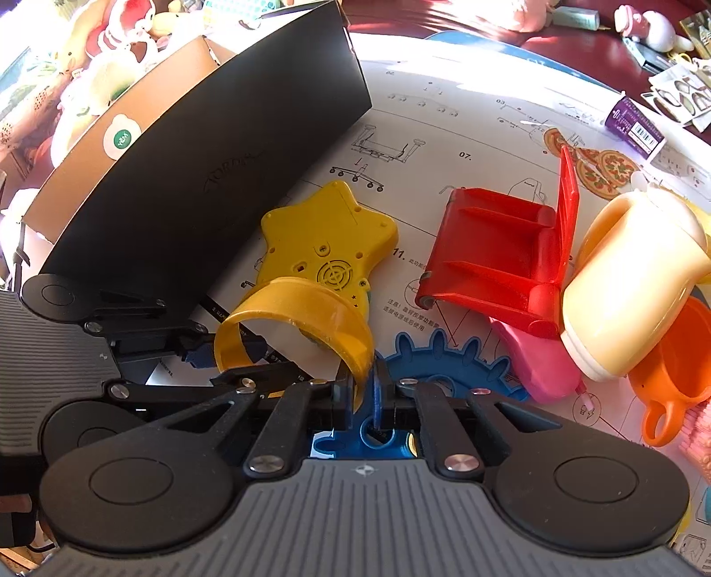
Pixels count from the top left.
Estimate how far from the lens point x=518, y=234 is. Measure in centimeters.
Approximately 20 centimeters.
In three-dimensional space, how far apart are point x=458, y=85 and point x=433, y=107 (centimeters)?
About 5 centimeters apart.
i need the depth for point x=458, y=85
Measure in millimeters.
About 301 millimeters.
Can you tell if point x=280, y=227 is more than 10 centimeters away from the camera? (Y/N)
Y
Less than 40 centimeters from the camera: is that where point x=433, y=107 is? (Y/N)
Y
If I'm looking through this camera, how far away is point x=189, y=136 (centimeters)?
Somewhere near 16 centimeters.
